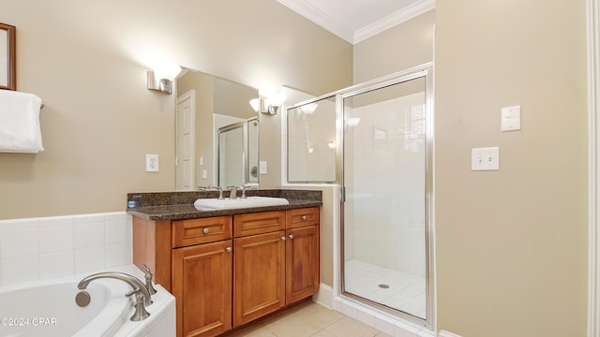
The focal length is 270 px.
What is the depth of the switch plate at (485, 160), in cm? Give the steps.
Endpoints: (471, 158), (499, 158)
Real span ≈ 15.2 cm
Span in the image = 499 - 471 = 28 px
Depth = focal length × real span / span in the image = 270 × 15.2 / 28 = 146.6 cm
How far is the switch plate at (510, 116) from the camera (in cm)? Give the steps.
Endpoints: (510, 106), (510, 131)
Real span ≈ 12.9 cm
Span in the image = 131 - 106 = 25 px
Depth = focal length × real span / span in the image = 270 × 12.9 / 25 = 139.3 cm
